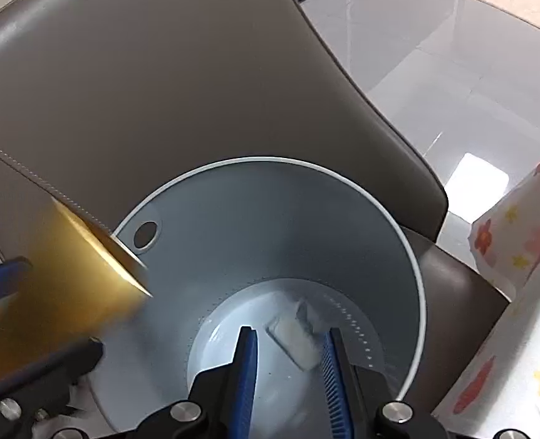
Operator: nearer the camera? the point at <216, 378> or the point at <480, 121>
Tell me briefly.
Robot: The point at <216, 378>, it seems.
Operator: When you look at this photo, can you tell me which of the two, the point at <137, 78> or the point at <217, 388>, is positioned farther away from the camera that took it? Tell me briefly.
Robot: The point at <137, 78> lies farther out.
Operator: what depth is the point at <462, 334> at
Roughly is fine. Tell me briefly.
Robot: Depth: 46 cm.
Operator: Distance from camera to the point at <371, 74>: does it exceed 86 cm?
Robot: Yep
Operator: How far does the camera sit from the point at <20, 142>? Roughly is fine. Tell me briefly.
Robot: Maybe 28 cm.
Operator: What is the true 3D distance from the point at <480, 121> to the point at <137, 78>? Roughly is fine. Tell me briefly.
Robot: 133 cm or so.
